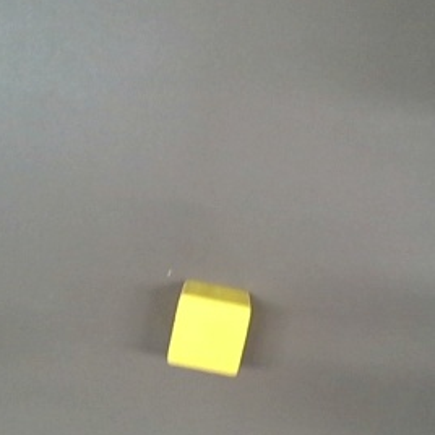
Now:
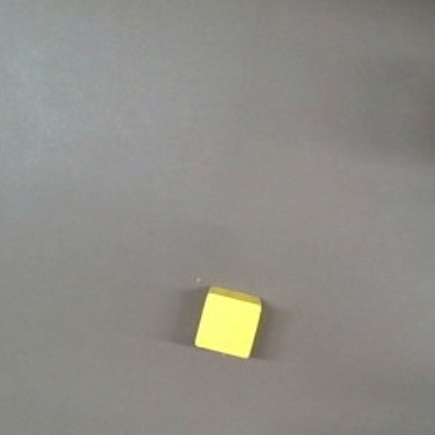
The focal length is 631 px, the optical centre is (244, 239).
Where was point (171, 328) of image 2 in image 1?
[138, 334]
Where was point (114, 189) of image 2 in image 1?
[53, 161]
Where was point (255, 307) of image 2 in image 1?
[243, 309]
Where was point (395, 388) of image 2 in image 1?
[419, 394]
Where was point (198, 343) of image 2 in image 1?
[173, 357]
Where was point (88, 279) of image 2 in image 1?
[29, 278]
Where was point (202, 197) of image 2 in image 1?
[167, 167]
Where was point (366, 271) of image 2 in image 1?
[380, 253]
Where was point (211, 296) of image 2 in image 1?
[187, 296]
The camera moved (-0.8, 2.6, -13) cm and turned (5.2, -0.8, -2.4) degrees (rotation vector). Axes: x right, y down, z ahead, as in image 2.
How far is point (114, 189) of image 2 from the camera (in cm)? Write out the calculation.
Match in image 1: (53, 161)
Lens distortion: small
Corrected for the turn = (53, 161) rotated by (-5.2, 0.8, 2.4) degrees = (66, 211)
Disparity in x = 66 - 114 = -48 px
Pixels from centre = 66 - 244 = -178 px
Depth = (focal length * move right - pixels from centre * move ahead) / disparity = (631 * (-0.8) - (-178) * (-13)) / (-48) = (-504.8 - 2314) / (-48) = -2818.8 / (-48) = 58.7 cm
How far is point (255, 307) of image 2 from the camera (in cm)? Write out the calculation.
Match in image 1: (243, 309)
Lens distortion: small
Corrected for the turn = (243, 309) rotated by (-5.2, 0.8, 2.4) degrees = (248, 368)
Disparity in y = 368 - 307 = 61 px
Pixels from centre = 368 - 239 = 129 px
Depth = (focal length * move down - pixels from centre * move ahead) / disparity = (631 * 2.6 - 129 * (-13)) / 61 = (1640.6 - (-1677)) / 61 = 3317.6 / 61 = 54.4 cm
